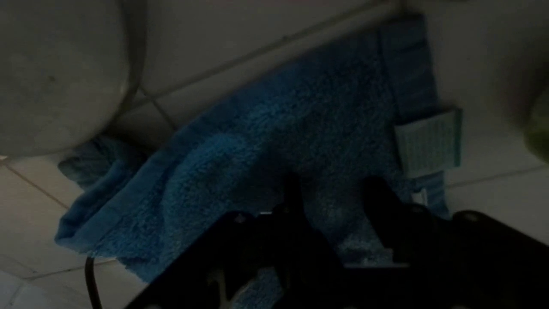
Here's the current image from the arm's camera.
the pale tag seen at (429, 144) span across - 2.7 centimeters.
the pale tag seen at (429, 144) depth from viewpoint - 14.3 centimeters.
